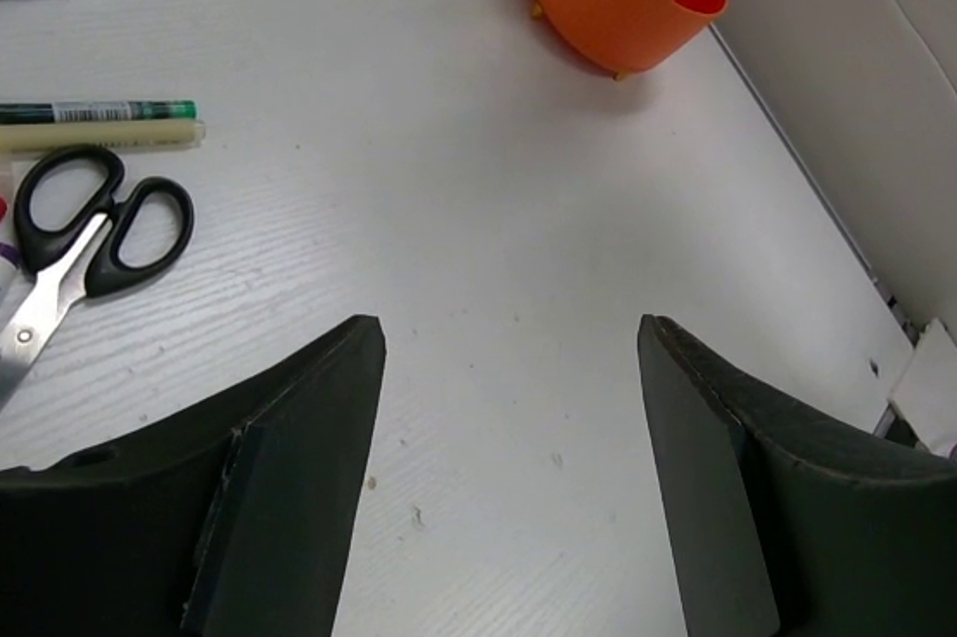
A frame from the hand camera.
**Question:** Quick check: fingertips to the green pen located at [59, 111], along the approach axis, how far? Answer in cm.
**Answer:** Approximately 14.6 centimeters.

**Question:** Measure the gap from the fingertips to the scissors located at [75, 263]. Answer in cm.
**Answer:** Roughly 21.8 centimeters.

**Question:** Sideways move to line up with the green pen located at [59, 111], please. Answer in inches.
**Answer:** Roughly 7.7 inches left.

